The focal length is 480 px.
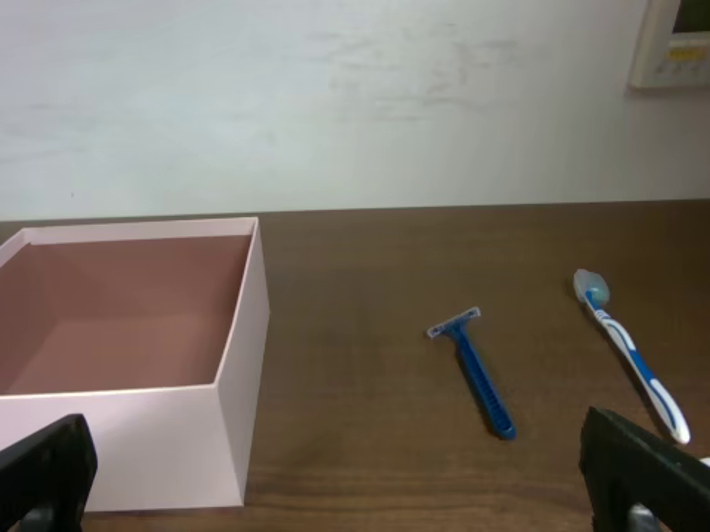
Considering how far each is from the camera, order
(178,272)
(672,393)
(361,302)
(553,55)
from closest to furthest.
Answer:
(672,393)
(178,272)
(361,302)
(553,55)

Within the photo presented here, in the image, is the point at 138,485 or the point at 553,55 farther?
the point at 553,55

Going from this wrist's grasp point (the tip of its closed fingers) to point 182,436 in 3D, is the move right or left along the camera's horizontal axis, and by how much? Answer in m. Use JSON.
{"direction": "left", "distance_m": 0.078}

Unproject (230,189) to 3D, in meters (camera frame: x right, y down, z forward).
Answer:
(-0.163, -0.099, 0.615)

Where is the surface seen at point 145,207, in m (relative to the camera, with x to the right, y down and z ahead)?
(-0.280, -0.078, 0.623)

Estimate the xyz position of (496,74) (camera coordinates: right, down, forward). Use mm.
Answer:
(160, -218, 556)

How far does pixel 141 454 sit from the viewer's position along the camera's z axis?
9.31 inches

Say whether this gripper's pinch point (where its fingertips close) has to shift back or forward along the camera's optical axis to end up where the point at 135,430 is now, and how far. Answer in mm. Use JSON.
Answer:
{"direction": "forward", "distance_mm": 132}

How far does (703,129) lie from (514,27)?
27.3cm

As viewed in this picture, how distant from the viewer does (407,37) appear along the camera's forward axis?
531mm

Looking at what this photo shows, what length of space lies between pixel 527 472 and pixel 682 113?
0.52 metres

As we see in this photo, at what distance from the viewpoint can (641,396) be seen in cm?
33.6

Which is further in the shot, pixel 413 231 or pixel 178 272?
pixel 413 231

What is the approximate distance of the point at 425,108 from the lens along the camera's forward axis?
572 millimetres

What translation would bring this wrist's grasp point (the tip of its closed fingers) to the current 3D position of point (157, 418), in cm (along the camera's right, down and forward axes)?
(-8.8, 3.9, 12.8)

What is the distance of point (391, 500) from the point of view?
267 mm

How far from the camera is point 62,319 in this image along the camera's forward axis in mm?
410

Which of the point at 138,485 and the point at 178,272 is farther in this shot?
the point at 178,272

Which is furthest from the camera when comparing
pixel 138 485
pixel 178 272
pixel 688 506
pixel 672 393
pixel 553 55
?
pixel 553 55

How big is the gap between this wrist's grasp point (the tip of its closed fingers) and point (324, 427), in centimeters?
22.8

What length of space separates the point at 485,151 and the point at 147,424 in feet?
1.67

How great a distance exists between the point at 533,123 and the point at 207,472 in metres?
0.53

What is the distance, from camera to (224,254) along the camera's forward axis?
39.3cm

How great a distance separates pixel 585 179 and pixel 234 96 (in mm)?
449

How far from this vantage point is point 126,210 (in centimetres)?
62.4

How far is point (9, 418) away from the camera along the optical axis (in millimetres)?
226

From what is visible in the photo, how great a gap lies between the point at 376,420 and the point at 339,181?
366 mm
